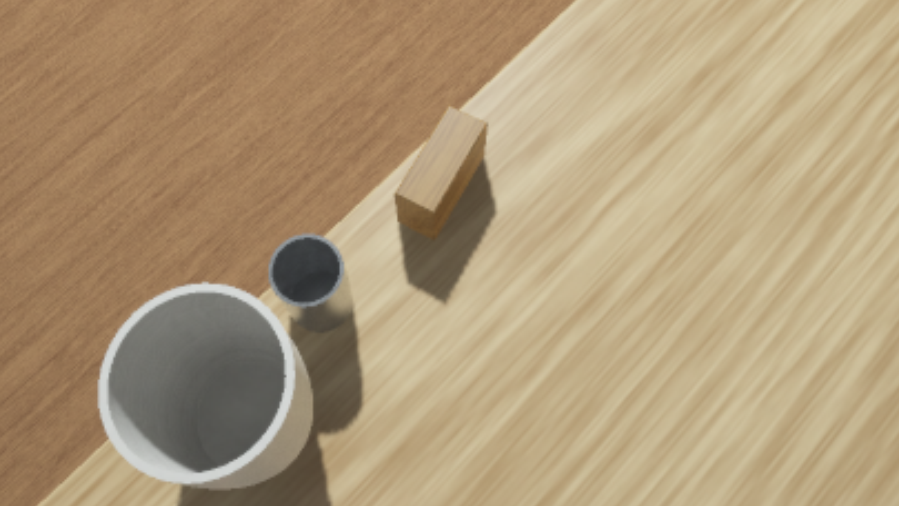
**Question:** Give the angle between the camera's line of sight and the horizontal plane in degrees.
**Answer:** 71°

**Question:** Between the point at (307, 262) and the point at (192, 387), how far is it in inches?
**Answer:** 3 in

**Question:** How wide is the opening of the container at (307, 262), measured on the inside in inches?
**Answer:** 1 in

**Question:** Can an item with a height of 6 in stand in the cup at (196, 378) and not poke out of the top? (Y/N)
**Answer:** N

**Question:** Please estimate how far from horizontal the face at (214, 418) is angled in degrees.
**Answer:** 0°

